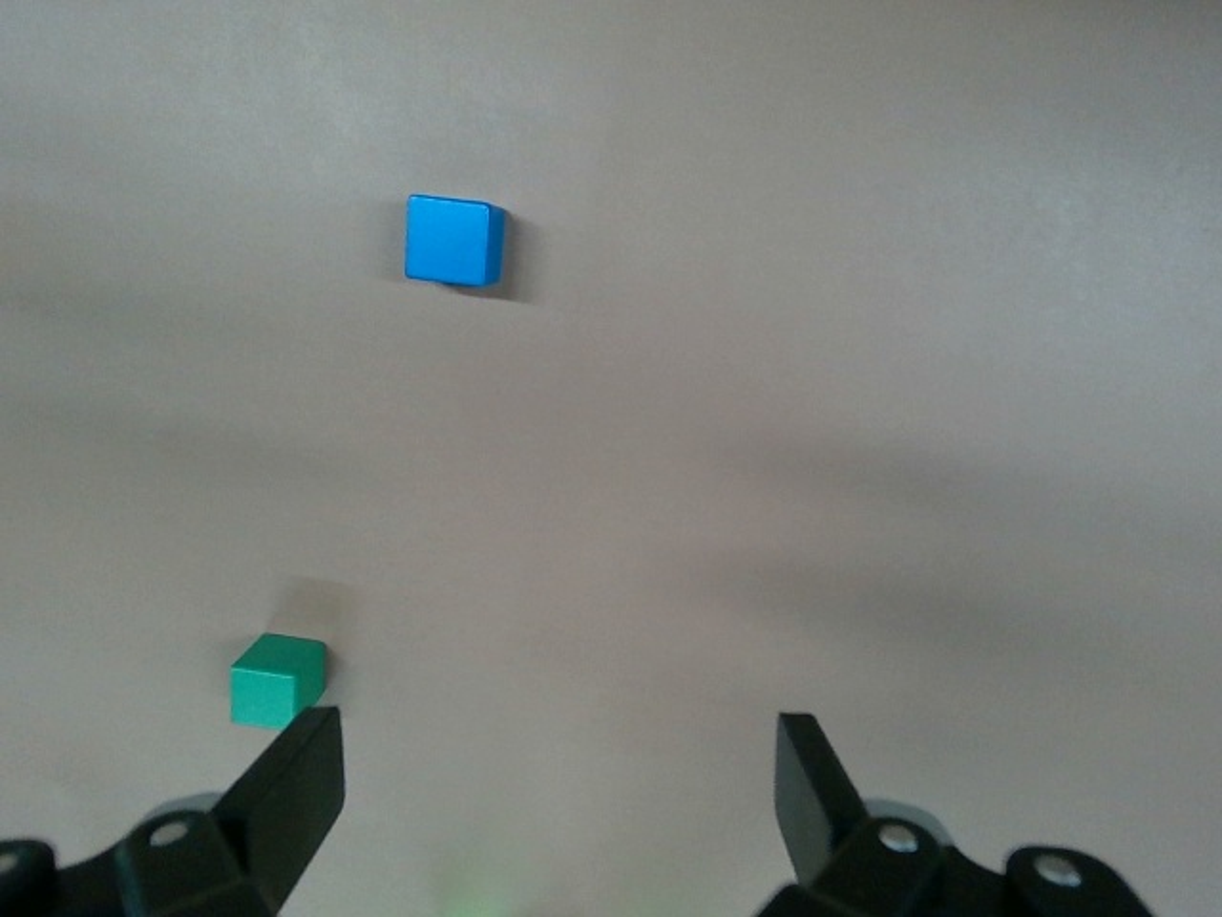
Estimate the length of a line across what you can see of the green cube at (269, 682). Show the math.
True span ≈ 6.5 cm
Endpoints: (231, 682), (323, 682)
Span in pixels = 323 - 231 = 92 px
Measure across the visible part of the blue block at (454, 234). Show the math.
True span ≈ 5.0 cm
Endpoints: (450, 284), (457, 198)
Span in pixels = √((457 - 450)² + (284 - 198)²) = 86 px
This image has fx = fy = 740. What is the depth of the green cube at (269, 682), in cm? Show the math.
Depth = focal length · true span / span in pixels = 740 · 6.5 / 92 = 52.3 cm
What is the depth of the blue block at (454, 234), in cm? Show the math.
Depth = focal length · true span / span in pixels = 740 · 5.0 / 86 = 43.0 cm
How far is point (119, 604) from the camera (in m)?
0.574
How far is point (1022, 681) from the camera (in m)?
0.559
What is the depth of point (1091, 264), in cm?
47.4
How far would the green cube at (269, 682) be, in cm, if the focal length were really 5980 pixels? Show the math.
Depth = focal length · true span / span in pixels = 5980 · 6.5 / 92 = 422.5 cm
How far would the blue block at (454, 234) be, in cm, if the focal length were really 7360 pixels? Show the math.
Depth = focal length · true span / span in pixels = 7360 · 5.0 / 86 = 427.9 cm
